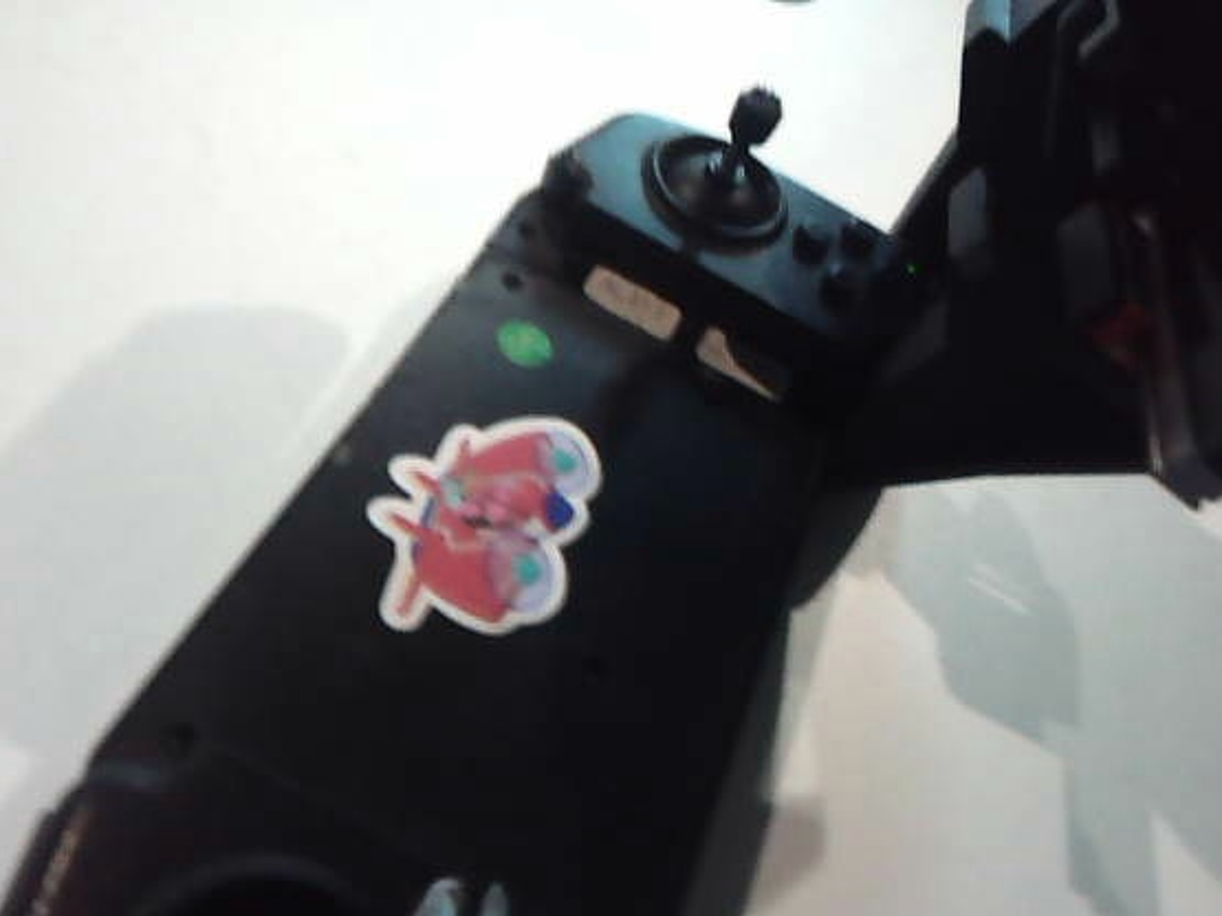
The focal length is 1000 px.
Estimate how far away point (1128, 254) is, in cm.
14.2
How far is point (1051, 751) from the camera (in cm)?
22.1
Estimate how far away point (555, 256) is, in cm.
19.7
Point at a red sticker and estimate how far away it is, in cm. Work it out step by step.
Pixel: (485, 522)
Opposite edges: (375, 526), (586, 526)
Apparent size = 586 - 375 = 211 px
True size: about 3.5 cm
Distance from the camera = focal length * true size / apparent size = 1000 * 3.5 / 211 = 16.6 cm
